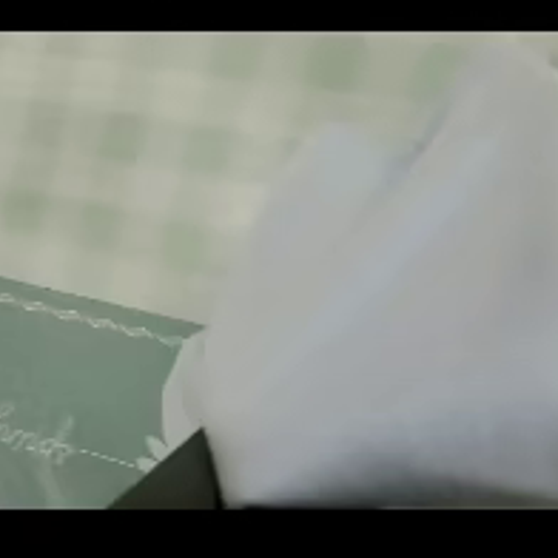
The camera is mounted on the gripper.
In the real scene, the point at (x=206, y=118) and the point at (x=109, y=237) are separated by 5.1in, point to point.
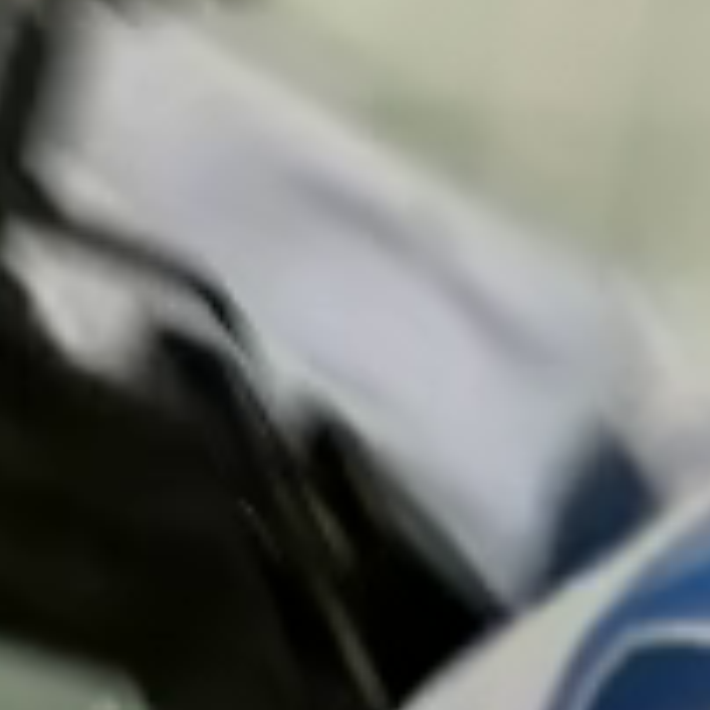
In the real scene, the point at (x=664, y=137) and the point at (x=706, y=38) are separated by 1.1in, point to point.
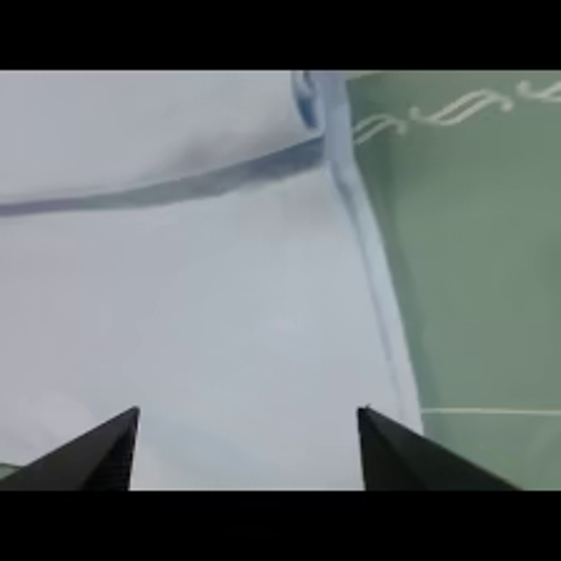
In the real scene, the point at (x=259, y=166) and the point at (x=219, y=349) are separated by 4.0in, point to point.
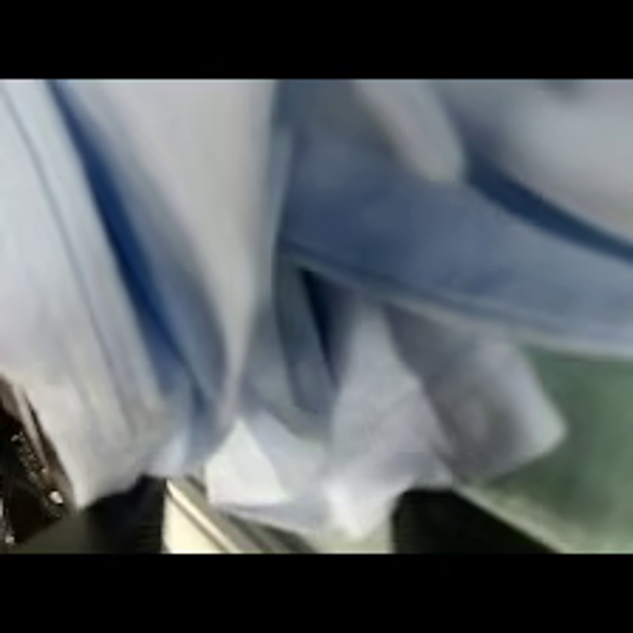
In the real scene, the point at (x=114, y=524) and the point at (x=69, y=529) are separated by 0.4in, point to point.
